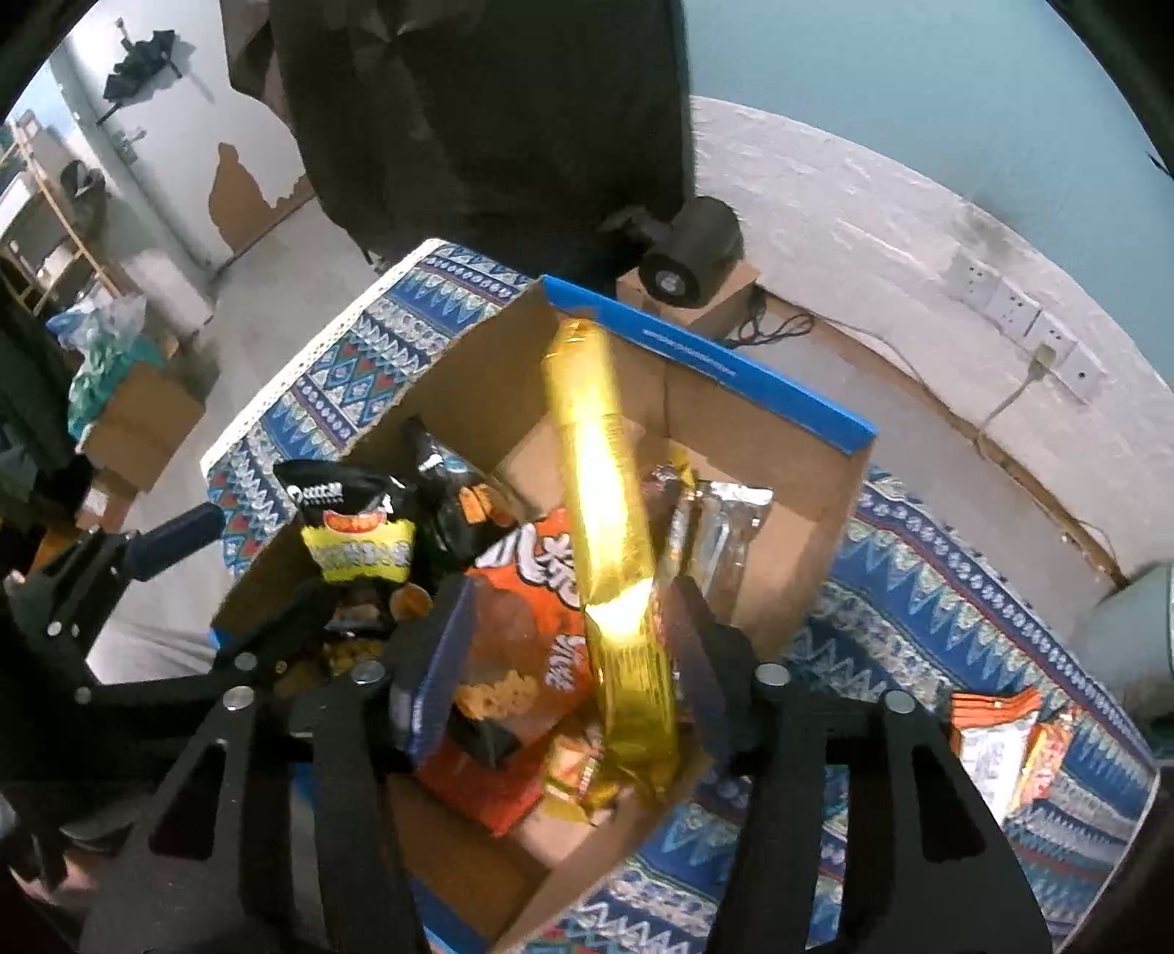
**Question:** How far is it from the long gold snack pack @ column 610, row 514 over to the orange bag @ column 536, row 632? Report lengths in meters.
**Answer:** 0.060

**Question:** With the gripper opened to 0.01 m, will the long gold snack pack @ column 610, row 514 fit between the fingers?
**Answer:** No

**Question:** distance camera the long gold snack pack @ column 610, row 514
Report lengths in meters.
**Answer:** 0.176

